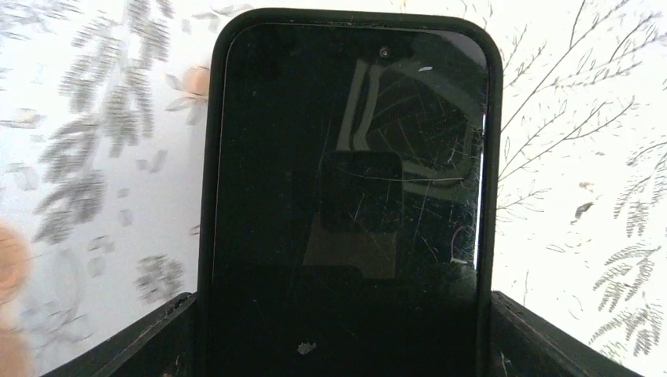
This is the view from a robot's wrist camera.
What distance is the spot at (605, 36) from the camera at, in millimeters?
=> Estimated at 117mm.
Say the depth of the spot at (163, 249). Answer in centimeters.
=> The spot at (163, 249) sits about 12.3cm away.
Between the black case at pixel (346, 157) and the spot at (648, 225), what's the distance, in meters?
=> They're about 0.112m apart.
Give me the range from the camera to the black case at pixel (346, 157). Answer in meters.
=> 0.085m from the camera.
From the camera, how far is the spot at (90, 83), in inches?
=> 4.9in, roughly.
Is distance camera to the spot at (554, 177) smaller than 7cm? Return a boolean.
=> False
